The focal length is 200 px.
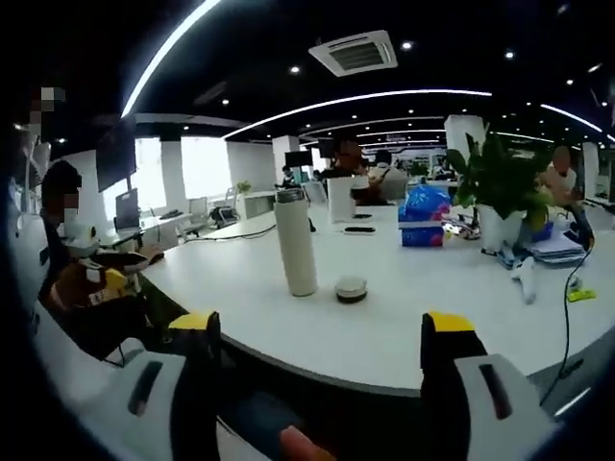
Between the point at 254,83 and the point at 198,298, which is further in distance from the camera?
the point at 254,83

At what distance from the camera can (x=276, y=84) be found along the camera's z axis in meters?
3.278

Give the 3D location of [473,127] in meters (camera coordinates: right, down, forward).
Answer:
(4.648, -2.895, 4.208)

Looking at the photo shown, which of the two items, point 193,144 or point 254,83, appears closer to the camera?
point 254,83

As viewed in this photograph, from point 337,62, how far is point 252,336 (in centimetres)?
319.1

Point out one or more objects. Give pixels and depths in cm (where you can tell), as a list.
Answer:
- vent (354,52): 191.9 cm
- cup (294,243): 37.6 cm
- dark ceiling (288,38)

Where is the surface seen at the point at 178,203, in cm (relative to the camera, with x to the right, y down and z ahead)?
(-364.8, -54.3, 437.5)

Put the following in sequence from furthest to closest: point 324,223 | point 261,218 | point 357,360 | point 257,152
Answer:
1. point 257,152
2. point 261,218
3. point 324,223
4. point 357,360

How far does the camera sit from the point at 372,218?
965 mm

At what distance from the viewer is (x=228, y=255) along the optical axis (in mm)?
679

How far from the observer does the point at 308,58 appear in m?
2.448

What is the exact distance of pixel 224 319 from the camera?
0.332 metres

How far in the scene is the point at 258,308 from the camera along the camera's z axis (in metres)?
0.368

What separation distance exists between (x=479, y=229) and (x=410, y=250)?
32.1 cm

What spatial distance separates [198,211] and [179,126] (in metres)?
2.813

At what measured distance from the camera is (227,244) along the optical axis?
32.65 inches

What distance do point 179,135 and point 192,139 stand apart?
1.620ft

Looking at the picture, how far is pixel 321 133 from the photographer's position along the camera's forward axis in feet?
20.011
